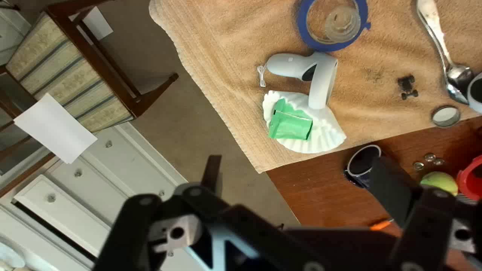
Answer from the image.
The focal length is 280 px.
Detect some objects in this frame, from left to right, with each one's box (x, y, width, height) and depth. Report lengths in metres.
1. striped cushioned chair: [5, 0, 173, 132]; 1.059 m
2. white paper sheet: [14, 93, 83, 71]; 1.173 m
3. white paper sheet: [69, 6, 44, 39]; 1.386 m
4. tan towel: [149, 0, 333, 172]; 0.525 m
5. white VR controller: [266, 52, 72, 58]; 0.471 m
6. green packet: [268, 99, 45, 41]; 0.540 m
7. blue tape roll: [296, 0, 75, 52]; 0.456 m
8. metal spoon: [417, 0, 57, 104]; 0.459 m
9. green tennis ball: [420, 172, 38, 24]; 0.550 m
10. round metal lid: [432, 105, 29, 23]; 0.508 m

